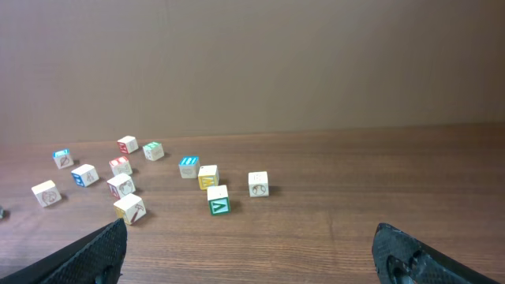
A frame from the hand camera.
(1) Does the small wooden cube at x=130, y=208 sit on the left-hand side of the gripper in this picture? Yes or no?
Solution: yes
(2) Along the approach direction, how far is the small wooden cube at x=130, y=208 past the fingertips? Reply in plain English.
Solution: Along the gripper's pointing direction, the small wooden cube at x=130, y=208 lies ahead of the fingertips by 22.1 cm.
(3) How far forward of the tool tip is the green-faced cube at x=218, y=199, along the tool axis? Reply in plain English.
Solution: Along the tool axis, the green-faced cube at x=218, y=199 sits beyond the tool tip by 22.9 cm.
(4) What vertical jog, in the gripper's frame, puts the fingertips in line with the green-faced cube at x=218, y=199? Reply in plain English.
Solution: For the arm to point straight at the green-faced cube at x=218, y=199, its up/down shift in gripper coordinates is 15.9 cm down.
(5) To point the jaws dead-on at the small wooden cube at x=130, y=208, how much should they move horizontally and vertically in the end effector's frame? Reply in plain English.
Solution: Aligning the claw with the small wooden cube at x=130, y=208 in the gripper frame takes 17.4 cm left and 17.0 cm down.
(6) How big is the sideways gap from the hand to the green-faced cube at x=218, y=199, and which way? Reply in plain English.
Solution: Measured sideways from the fingers, the position of the green-faced cube at x=218, y=199 is 4.8 cm left.
